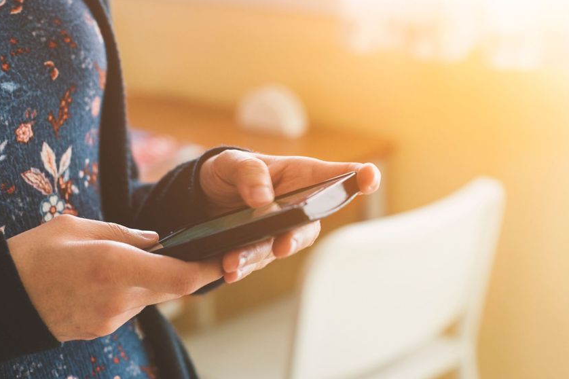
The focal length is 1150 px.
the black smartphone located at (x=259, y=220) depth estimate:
65.2 centimeters
